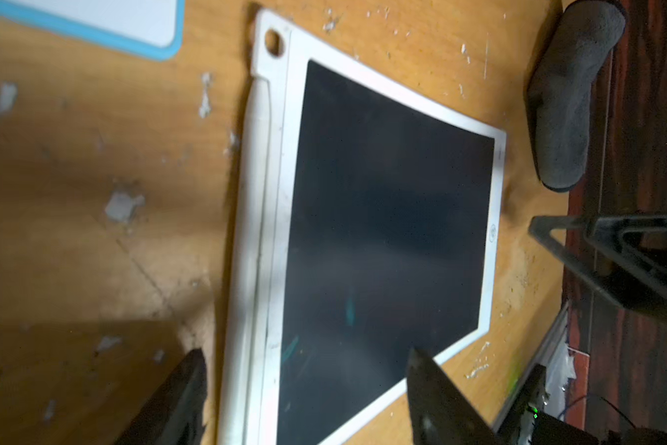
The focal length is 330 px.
(1) In order to align with the white-framed tablet, should the arm translate left or right?
a. left
b. right
Solution: b
(2) Relative to where the hand is now, is the grey cloth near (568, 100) left or right?
a. right
b. left
Solution: a
